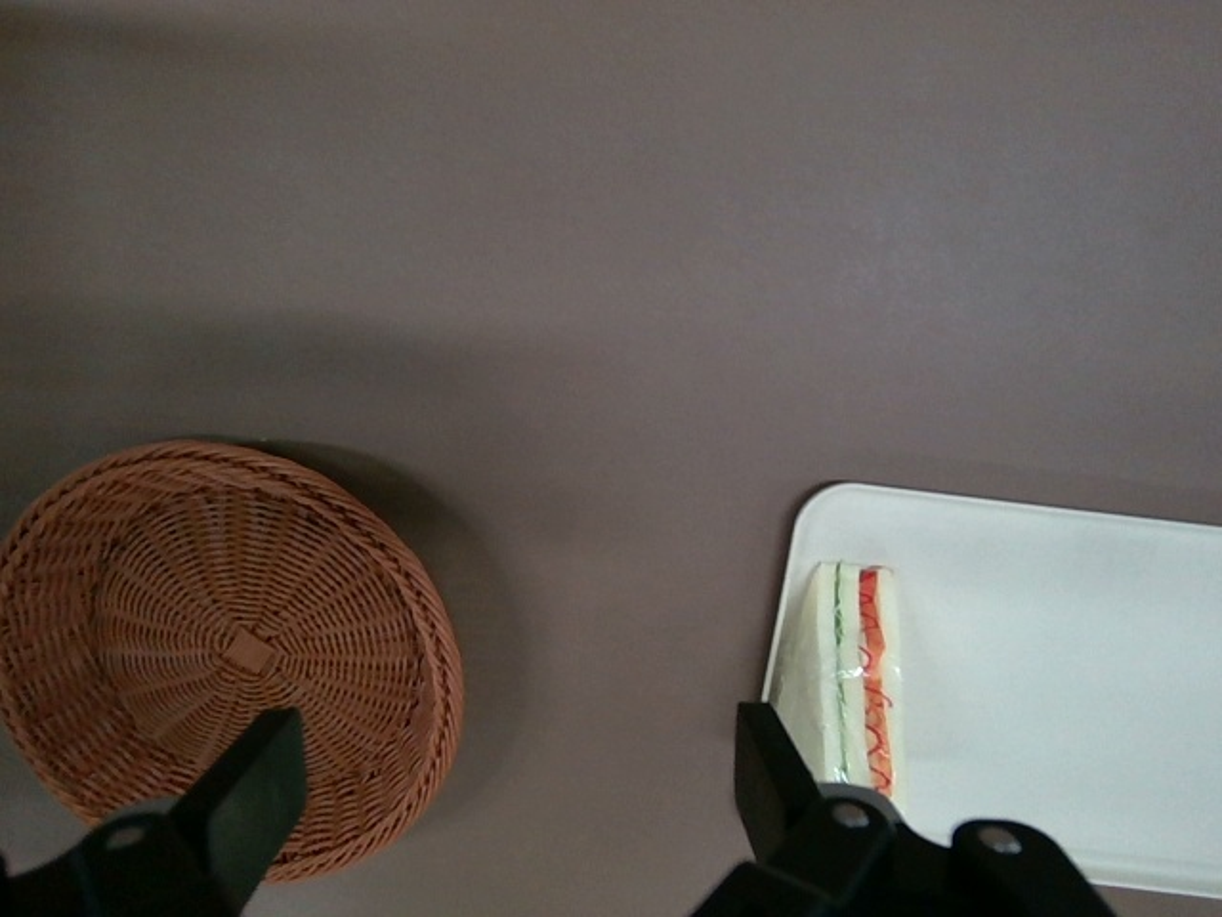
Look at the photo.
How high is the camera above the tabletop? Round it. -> About 18 inches
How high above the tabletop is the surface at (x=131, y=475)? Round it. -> About 2 inches
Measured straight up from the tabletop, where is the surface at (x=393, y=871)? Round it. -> About 0 inches
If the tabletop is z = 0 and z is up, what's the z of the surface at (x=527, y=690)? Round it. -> About 0 inches
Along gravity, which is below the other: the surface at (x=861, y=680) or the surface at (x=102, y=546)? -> The surface at (x=102, y=546)
